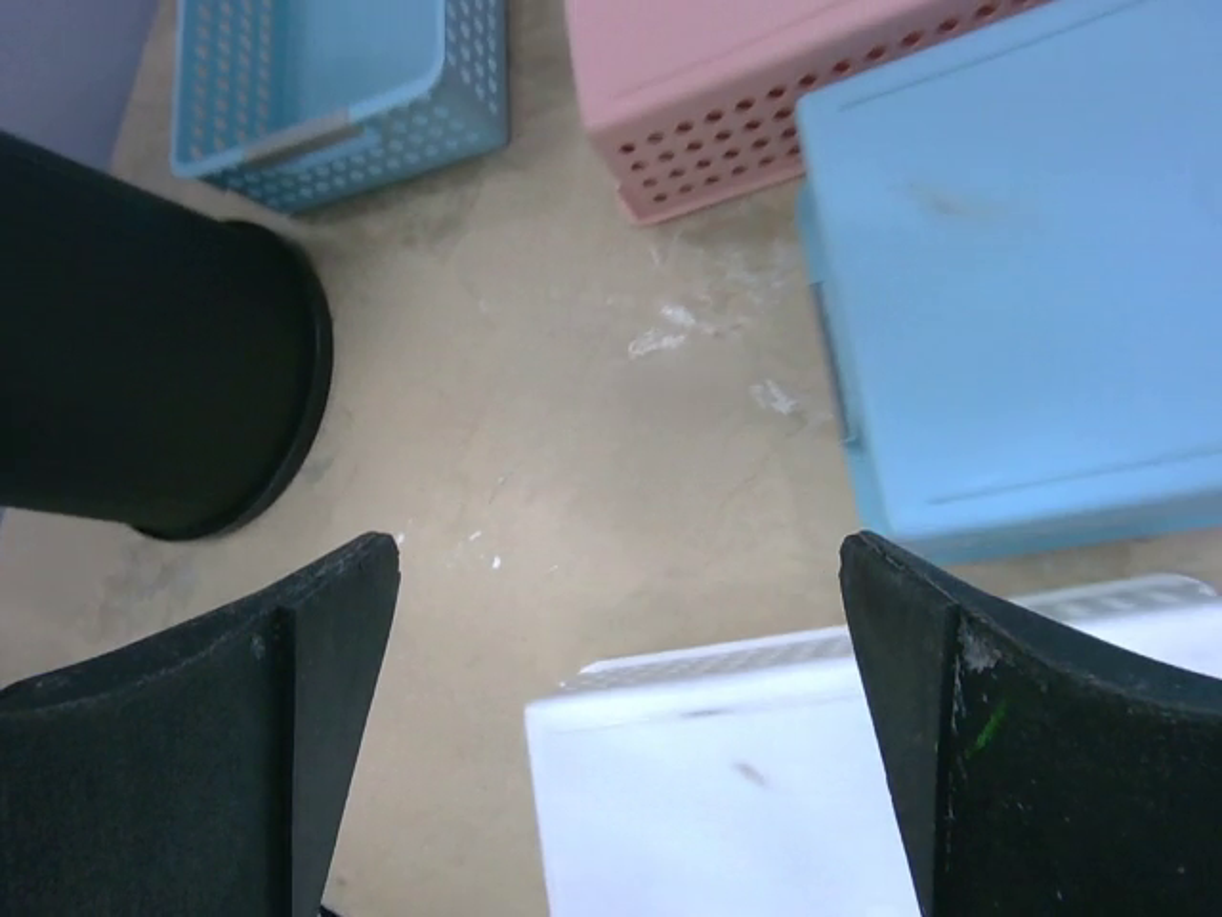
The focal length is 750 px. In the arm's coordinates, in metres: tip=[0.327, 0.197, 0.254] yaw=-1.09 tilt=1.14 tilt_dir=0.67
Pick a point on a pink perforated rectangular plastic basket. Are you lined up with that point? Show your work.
Pink perforated rectangular plastic basket: pixel (690, 85)
Going straight down, the gripper lands at: (813, 592)
Gap right in the picture ≈ -0.026 m
Gap up in the picture ≈ 0.221 m
Picture right, in the arm's axes = (cos(yaw), sin(yaw)) = (cos(-1.09), sin(-1.09)) = (0.462, -0.887)
Picture up, in the arm's axes = (-sin(yaw), cos(yaw)) = (0.887, 0.462)
Move = gap right * picture right + gap up * picture up = -0.026 * (0.462, -0.887) + 0.221 * (0.887, 0.462) = (0.184, 0.125) m
Target = tip + move = (0.327, 0.197) + (0.184, 0.125) = (0.511, 0.322) m
Length of the move = sqrt(0.184^2 + 0.125^2) = 0.222 m
Lined up (within 0.02 m)? 0.222 >= 0.02, so no
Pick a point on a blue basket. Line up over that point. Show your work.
Blue basket: pixel (384, 113)
Going straight down, the gripper lands at: (813, 592)
Gap right in the picture ≈ -0.200 m
Gap up in the picture ≈ 0.260 m
Picture right, in the arm's axes = (cos(yaw), sin(yaw)) = (cos(-1.09), sin(-1.09)) = (0.462, -0.887)
Picture up, in the arm's axes = (-sin(yaw), cos(yaw)) = (0.887, 0.462)
Move = gap right * picture right + gap up * picture up = -0.200 * (0.462, -0.887) + 0.260 * (0.887, 0.462) = (0.138, 0.298) m
Target = tip + move = (0.327, 0.197) + (0.138, 0.298) = (0.465, 0.495) m
Length of the move = sqrt(0.138^2 + 0.298^2) = 0.328 m
Lined up to begin with (within 0.02 m)? 0.328 >= 0.02, so no
